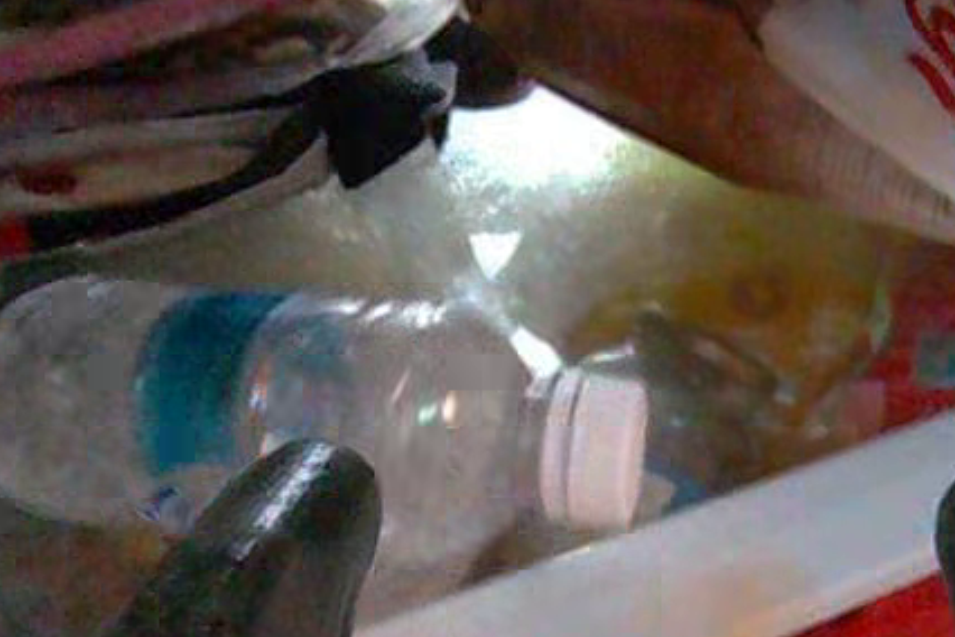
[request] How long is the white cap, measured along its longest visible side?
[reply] 2.9 cm.
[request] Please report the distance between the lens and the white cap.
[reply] 16.8 cm.
